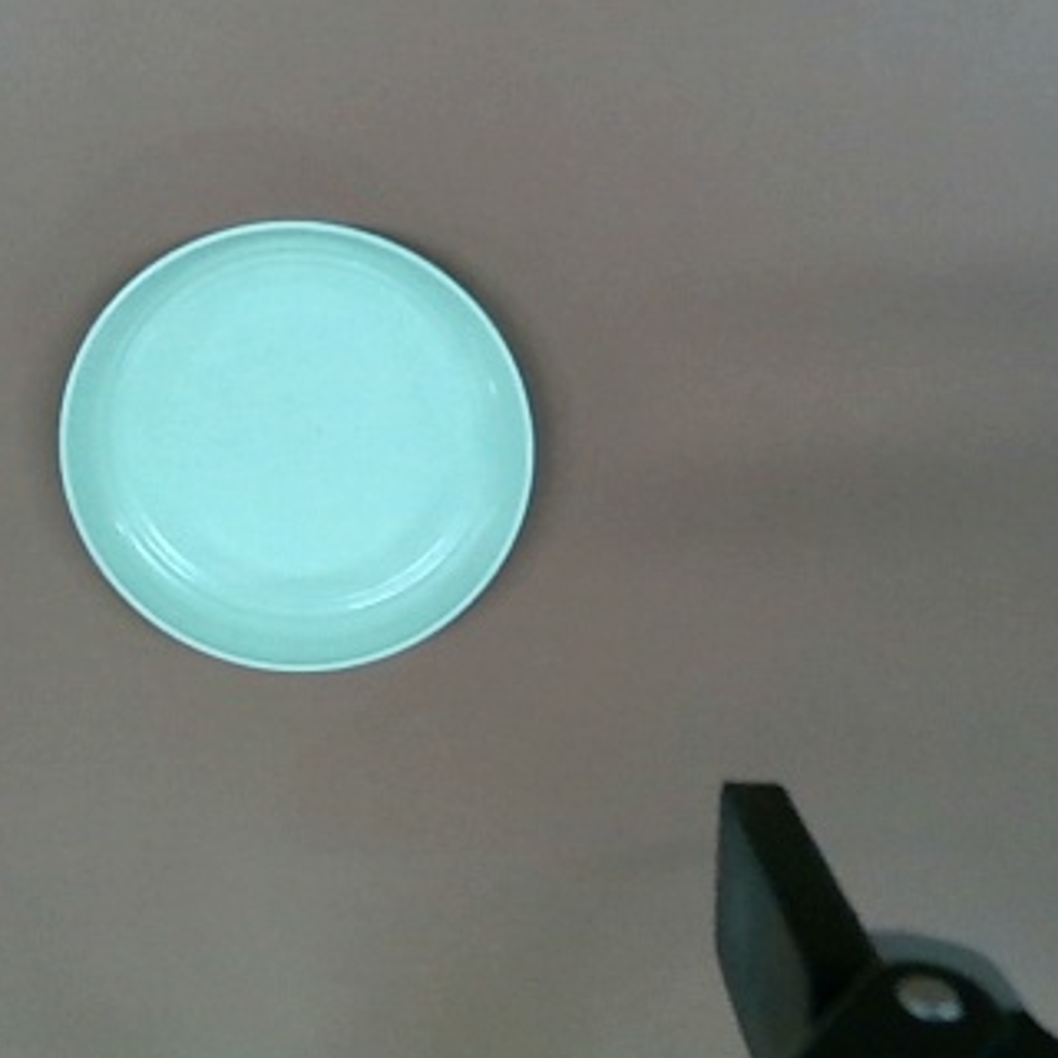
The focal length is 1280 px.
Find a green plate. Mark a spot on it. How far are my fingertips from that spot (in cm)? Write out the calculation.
Where the fingertips would meet: at (357, 811), depth ≈ 16.4 cm
Green plate: at (299, 444), depth ≈ 55.5 cm
Forward = object depth - fingertip depth = 55.5 - 16.4 = 39.1 cm
Right of the fingertips ≈ -5.1 cm
Down from the fingertips ≈ -1.7 cm
Distance = √(forward² + right² + down²) = √(39.1² + (-5.1)² + (-1.7)²) = 39.5 cm
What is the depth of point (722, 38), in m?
0.520
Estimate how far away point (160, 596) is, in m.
0.558
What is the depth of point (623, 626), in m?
0.581
